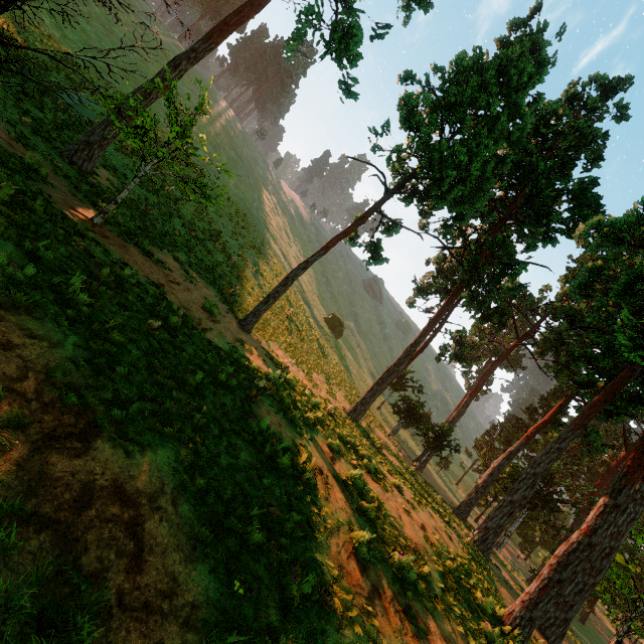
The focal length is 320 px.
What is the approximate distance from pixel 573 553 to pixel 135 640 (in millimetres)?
12345

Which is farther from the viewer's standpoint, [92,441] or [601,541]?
[601,541]

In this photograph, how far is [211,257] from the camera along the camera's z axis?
22.8 meters

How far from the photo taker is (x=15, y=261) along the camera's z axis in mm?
5320

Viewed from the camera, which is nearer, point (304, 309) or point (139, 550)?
point (139, 550)

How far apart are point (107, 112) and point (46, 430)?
89.3ft

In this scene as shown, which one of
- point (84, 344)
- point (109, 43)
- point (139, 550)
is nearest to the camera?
point (139, 550)

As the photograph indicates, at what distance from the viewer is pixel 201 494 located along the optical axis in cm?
471

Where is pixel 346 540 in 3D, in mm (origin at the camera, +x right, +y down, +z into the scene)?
(515, 4575, 6730)

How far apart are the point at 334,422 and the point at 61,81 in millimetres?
29118

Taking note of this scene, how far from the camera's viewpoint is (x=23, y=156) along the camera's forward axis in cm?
1004

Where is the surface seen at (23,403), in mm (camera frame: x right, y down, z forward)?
(-3299, 896, 3561)

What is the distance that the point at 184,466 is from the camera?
483 centimetres

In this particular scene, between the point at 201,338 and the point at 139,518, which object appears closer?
the point at 139,518

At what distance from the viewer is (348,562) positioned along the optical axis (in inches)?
245

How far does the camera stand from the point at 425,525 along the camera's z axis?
37.1 ft

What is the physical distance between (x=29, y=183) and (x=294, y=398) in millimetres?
10022

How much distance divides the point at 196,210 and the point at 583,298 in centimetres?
2568

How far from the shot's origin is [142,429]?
4.68m

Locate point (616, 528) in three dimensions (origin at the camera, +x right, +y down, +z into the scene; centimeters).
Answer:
(1446, 1016, 1582)

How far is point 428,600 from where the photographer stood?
7.29 metres

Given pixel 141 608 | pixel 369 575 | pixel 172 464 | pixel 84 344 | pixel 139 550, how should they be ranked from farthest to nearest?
pixel 369 575
pixel 84 344
pixel 172 464
pixel 139 550
pixel 141 608

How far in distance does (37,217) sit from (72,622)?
7581 mm
